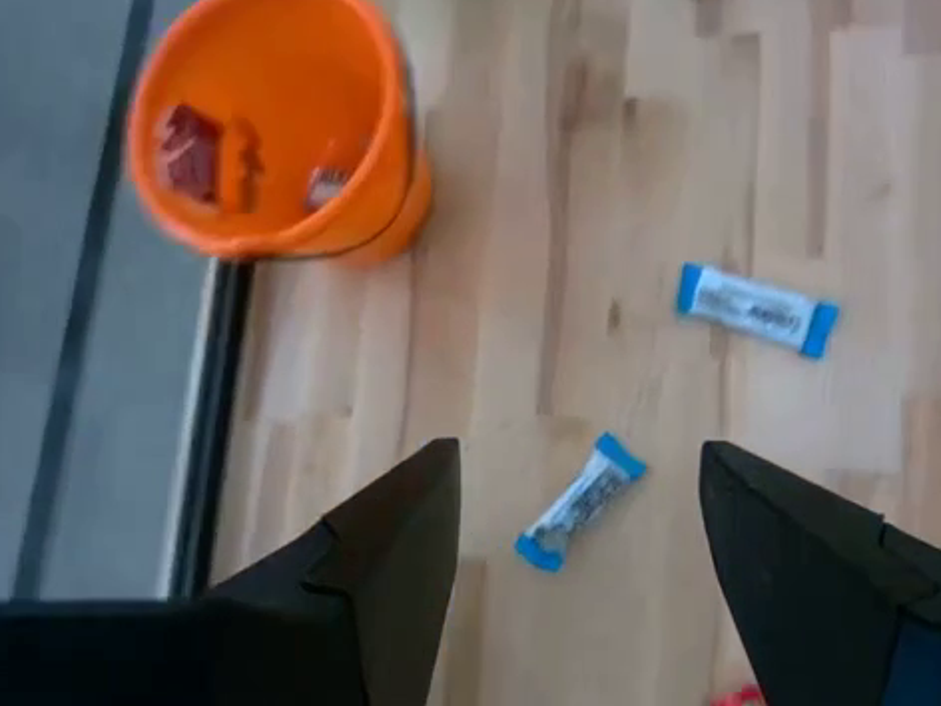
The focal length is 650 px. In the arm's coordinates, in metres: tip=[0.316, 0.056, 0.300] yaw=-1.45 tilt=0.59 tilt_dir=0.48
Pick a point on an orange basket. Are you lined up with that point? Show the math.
Orange basket: pixel (270, 118)
Going straight down, the gripper lands at: (656, 482)
Error right in the picture: about -0.245 m
Error up in the picture: about 0.244 m
Picture right, in the arm's axes = (cos(yaw), sin(yaw)) = (cos(-1.45), sin(-1.45)) = (0.121, -0.993)
Picture up, in the arm's axes = (-sin(yaw), cos(yaw)) = (0.993, 0.121)
Move = error right * picture right + error up * picture up = -0.245 * (0.121, -0.993) + 0.244 * (0.993, 0.121) = (0.213, 0.273) m
Goal = tip + move = (0.316, 0.056) + (0.213, 0.273) = (0.529, 0.329) m
Length of the move = sqrt(0.213^2 + 0.273^2) = 0.346 m
Lined up (within 0.02 m)? 0.346 >= 0.02, so no
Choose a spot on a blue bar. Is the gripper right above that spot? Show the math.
Blue bar: pixel (579, 501)
Going straight down, the gripper lands at: (656, 482)
Error right in the picture: about -0.047 m
Error up in the picture: about -0.011 m
Picture right, in the arm's axes = (cos(yaw), sin(yaw)) = (cos(-1.45), sin(-1.45)) = (0.121, -0.993)
Picture up, in the arm's axes = (-sin(yaw), cos(yaw)) = (0.993, 0.121)
Move = error right * picture right + error up * picture up = -0.047 * (0.121, -0.993) + (-0.011) * (0.993, 0.121) = (-0.017, 0.045) m
Goal = tip + move = (0.316, 0.056) + (-0.017, 0.045) = (0.299, 0.101) m
Length of the move = sqrt((-0.017)^2 + 0.045^2) = 0.048 m
Lined up (within 0.02 m)? 0.048 >= 0.02, so no
